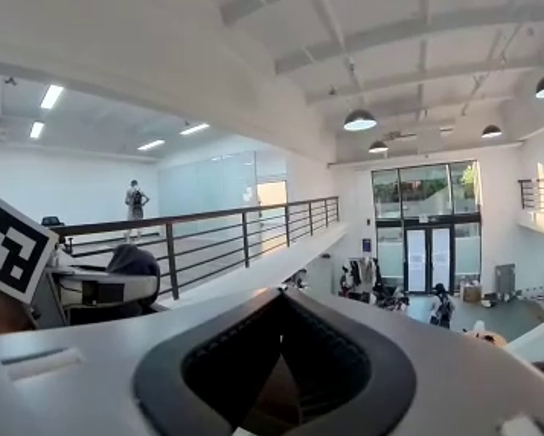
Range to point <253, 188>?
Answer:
It's about 498 cm away.
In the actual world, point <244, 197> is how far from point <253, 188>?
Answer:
Best guess: 31 cm.
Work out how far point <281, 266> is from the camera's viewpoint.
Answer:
335 cm or so.
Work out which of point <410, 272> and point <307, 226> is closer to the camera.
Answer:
It looks like point <307, 226> is nearer.
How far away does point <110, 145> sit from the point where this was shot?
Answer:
493 cm from the camera.
